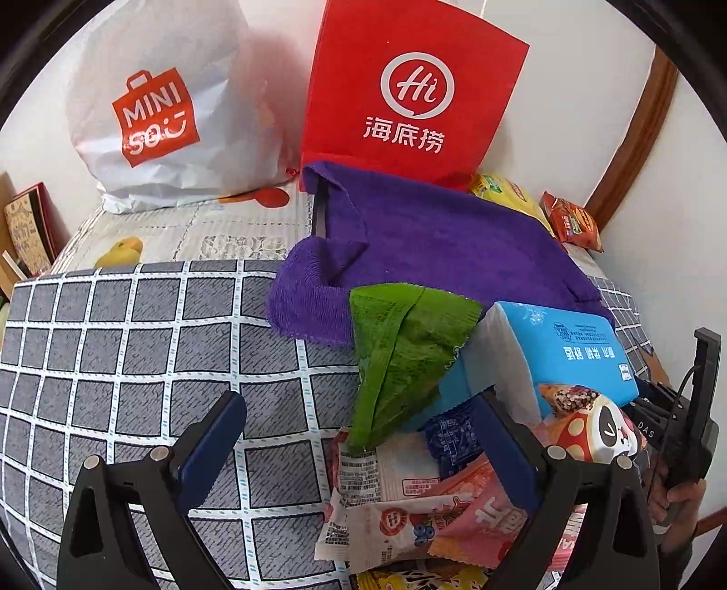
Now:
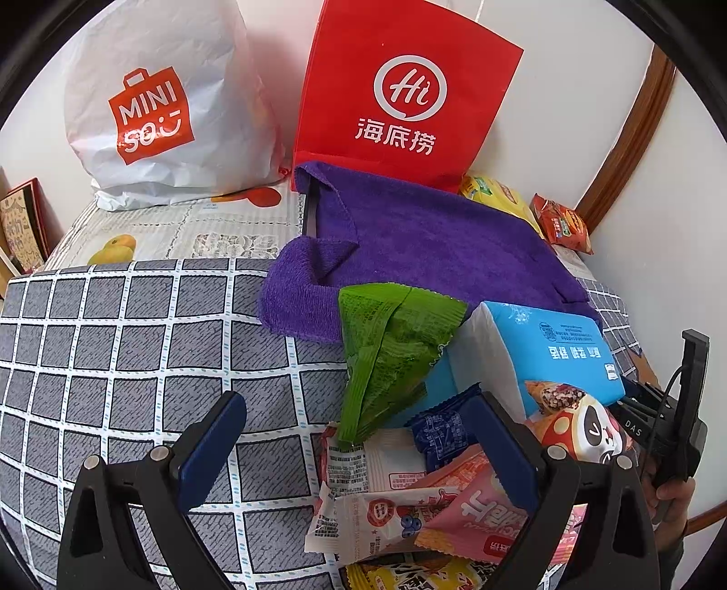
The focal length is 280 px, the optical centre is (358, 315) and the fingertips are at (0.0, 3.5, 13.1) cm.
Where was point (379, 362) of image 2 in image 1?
[393, 365]
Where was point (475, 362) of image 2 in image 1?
[490, 364]
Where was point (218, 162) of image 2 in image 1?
[224, 163]
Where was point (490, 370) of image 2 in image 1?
[505, 372]
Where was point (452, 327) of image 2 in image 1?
[467, 328]
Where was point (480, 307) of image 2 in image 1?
[494, 307]
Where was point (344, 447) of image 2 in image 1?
[356, 453]
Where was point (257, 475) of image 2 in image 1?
[267, 481]
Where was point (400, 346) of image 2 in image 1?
[414, 349]
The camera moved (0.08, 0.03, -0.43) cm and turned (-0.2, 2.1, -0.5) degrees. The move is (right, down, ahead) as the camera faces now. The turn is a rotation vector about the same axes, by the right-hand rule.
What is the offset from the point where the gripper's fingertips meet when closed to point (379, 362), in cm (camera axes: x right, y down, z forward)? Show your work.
Match in image 1: (393, 365)
Lens distortion: small
Without the rotation = (393, 365) rotated by (0.2, -2.1, 0.5) degrees = (382, 364)
Parallax in x = 382 - 379 = 3 px, too small to triangulate
Depth: about 12.7 cm
Right of the camera = (x - centre x) * depth / focal length = (379 - 358) * 12.7 / 280 = 1.0 cm
Down from the camera = (y - centre y) * depth / focal length = (362 - 315) * 12.7 / 280 = 2.1 cm
Offset = (right, down, depth) - fingertips = (1.0, 2.1, 12.7) - (0.0, 3.5, 13.1) = (1.0, -1.4, -0.4) cm
Would the fingertips close on that exact spot? maybe
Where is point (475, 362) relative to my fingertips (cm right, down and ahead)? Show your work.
Match in image 1: (490, 364)
Lens distortion: small
Without the rotation = (490, 364) rotated by (0.2, -2.1, 0.5) degrees = (477, 363)
Parallax in x = 477 - 475 = 2 px, too small to triangulate
Depth: about 16.9 cm
Right of the camera: about 7.7 cm
Down from the camera: about 3.1 cm
Offset = (right, down, depth) - fingertips = (7.7, 3.1, 16.9) - (0.0, 3.5, 13.1) = (7.7, -0.4, 3.8) cm
Would the fingertips close on that exact spot? no
